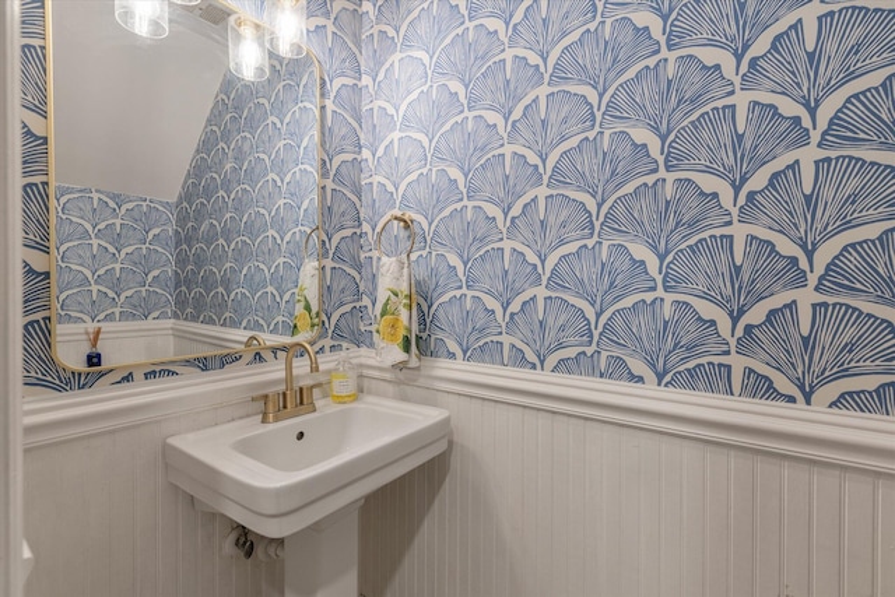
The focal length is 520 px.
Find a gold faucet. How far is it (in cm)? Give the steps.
Pixel: (291, 393)
Endpoints: (276, 421), (309, 344)
Size in the image = √((309 - 276)² + (421 - 344)²) = 84 px
Physical size ≈ 20.3 cm
Depth = focal length × physical size / size in the image = 520 × 20.3 / 84 = 125.7 cm
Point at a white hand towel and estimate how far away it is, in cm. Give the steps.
Pixel: (396, 313)
Endpoints: (393, 257), (400, 368)
Size in the image = √((400 - 393)² + (368 - 257)²) = 111 px
Physical size ≈ 28.9 cm
Depth = focal length × physical size / size in the image = 520 × 28.9 / 111 = 135.4 cm
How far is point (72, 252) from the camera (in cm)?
98.5
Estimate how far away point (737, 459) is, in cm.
99.2
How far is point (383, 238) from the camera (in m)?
1.48
